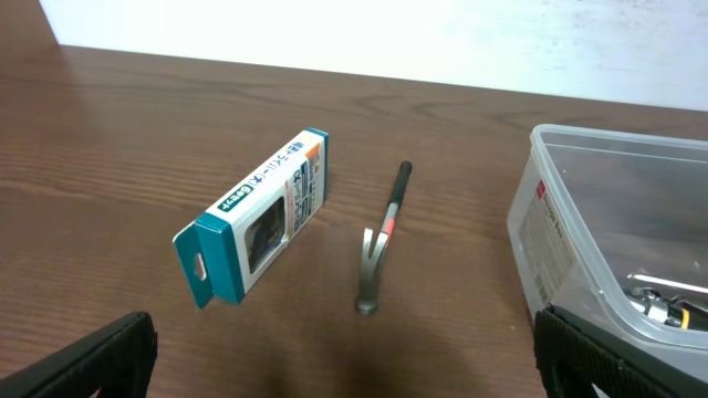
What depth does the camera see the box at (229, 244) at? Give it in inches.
I'd estimate 8.8 inches.
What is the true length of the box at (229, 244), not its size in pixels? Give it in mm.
Roughly 144 millimeters at its longest.
